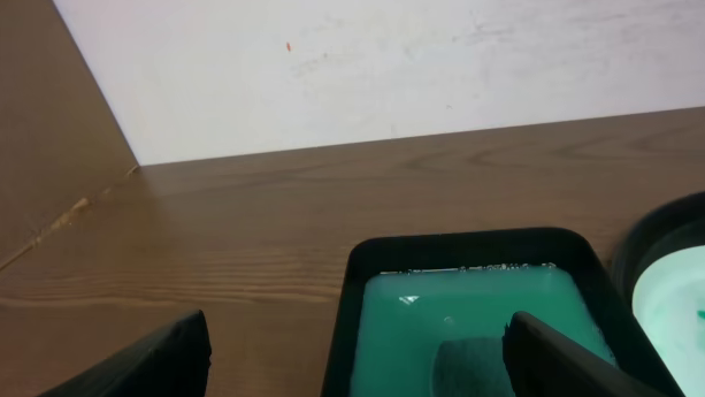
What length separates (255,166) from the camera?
620 millimetres

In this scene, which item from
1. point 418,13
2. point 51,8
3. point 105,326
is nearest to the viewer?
point 105,326

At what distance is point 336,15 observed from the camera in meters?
0.521

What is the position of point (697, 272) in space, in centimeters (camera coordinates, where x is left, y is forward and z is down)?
(-25.6, 27.2, 5.5)

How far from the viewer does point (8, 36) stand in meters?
0.506

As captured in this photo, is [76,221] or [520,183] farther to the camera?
[76,221]

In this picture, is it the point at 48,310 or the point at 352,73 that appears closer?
the point at 48,310

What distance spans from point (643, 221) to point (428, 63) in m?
0.341

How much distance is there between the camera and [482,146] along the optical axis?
21.00 inches

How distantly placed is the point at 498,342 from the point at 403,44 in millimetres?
429

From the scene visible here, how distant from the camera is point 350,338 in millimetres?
285

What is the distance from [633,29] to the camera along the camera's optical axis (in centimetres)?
48.2

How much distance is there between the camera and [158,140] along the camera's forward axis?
0.669 metres

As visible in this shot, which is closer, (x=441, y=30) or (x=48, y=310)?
(x=48, y=310)

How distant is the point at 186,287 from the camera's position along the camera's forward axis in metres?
0.384

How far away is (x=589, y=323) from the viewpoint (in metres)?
0.261

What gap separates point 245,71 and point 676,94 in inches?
24.82

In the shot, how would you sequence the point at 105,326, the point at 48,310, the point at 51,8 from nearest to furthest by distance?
1. the point at 105,326
2. the point at 48,310
3. the point at 51,8

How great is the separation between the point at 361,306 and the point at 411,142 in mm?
343

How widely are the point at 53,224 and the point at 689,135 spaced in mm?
880

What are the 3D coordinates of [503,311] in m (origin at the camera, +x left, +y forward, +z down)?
(-0.115, 0.283, 0.086)

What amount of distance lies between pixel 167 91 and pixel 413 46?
403 mm

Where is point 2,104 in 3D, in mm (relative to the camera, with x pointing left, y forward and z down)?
(463, 496, -125)
